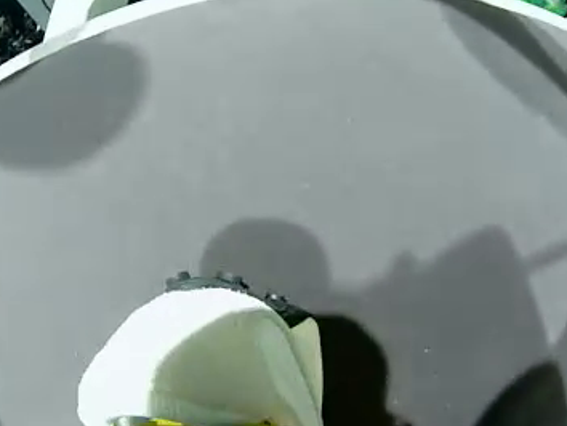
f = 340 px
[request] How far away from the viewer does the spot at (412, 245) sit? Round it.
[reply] About 0.19 meters.
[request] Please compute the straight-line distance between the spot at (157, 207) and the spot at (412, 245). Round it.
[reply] About 0.16 meters.
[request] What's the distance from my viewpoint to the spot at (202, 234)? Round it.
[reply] About 0.19 meters.
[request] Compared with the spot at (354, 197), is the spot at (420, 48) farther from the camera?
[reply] Yes.
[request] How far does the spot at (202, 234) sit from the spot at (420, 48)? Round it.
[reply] About 0.23 meters.
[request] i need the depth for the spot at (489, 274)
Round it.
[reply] About 0.19 meters.
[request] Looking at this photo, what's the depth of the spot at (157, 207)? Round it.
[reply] About 0.20 meters.
